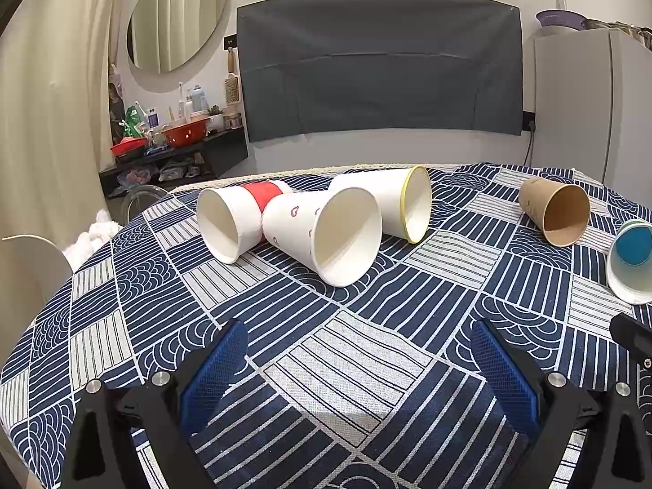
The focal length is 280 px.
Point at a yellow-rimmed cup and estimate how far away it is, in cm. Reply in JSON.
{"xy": [402, 192], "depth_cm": 22.0}
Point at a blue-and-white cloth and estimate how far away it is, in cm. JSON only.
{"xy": [359, 407], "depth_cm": 12.4}
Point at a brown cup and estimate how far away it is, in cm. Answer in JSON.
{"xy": [559, 208], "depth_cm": 26.3}
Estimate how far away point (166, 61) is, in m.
0.788
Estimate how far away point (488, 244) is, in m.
0.255
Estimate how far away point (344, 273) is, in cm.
22.0
